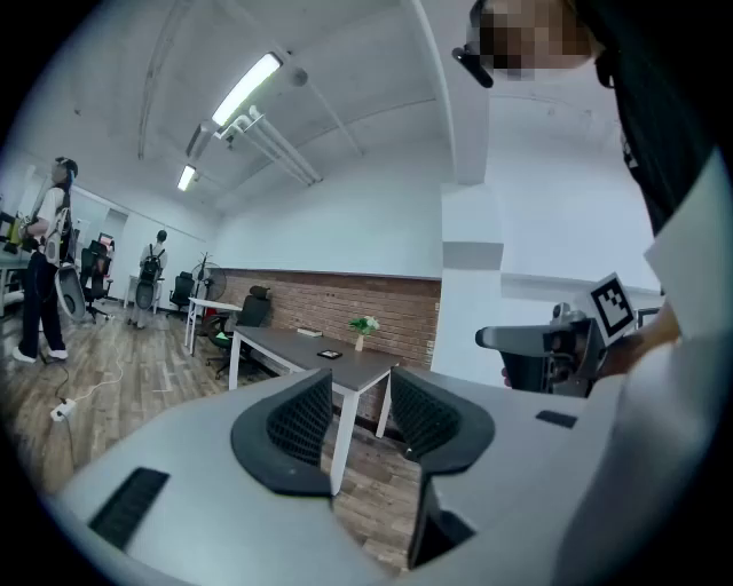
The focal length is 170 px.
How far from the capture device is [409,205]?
1519 mm

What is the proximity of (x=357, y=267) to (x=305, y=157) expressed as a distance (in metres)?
2.02

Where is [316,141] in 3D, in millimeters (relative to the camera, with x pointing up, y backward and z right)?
(1994, -1864, -634)

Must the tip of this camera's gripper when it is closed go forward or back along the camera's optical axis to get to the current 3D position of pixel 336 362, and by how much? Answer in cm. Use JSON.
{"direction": "forward", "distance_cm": 86.8}

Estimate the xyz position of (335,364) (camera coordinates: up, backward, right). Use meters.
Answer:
(-0.436, -0.940, -0.166)

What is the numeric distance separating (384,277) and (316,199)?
1480 mm

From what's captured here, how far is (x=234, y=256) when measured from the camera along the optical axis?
119.68 inches

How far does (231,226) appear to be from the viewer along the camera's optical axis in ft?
11.65

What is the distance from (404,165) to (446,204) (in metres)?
0.90

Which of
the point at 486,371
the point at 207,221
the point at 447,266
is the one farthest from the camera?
the point at 207,221

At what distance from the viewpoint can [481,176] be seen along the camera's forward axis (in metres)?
1.00

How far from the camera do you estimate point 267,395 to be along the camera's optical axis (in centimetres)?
6.2

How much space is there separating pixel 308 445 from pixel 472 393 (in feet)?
0.26

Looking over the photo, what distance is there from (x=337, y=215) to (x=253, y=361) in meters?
2.50

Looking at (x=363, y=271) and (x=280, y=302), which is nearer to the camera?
(x=363, y=271)

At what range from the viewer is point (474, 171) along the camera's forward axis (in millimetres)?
976

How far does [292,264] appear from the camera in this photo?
2072 mm

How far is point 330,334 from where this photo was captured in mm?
1761

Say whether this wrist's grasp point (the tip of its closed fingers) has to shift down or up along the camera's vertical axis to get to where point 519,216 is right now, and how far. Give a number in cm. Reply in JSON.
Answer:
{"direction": "up", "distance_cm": 61.8}

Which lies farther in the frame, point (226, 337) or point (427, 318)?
point (226, 337)

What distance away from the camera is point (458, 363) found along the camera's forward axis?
102.1 cm

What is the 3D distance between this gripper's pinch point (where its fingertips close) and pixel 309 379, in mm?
46

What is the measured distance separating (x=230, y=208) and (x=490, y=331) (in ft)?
18.80

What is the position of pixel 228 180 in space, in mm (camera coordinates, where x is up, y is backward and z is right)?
(2315, -2741, -2869)

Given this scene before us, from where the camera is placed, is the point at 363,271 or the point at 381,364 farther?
the point at 363,271

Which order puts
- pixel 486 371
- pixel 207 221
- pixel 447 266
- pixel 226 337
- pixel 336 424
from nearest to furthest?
pixel 486 371, pixel 447 266, pixel 336 424, pixel 226 337, pixel 207 221

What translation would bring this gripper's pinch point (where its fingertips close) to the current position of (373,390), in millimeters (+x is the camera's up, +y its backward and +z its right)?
(-863, -1307, 83)
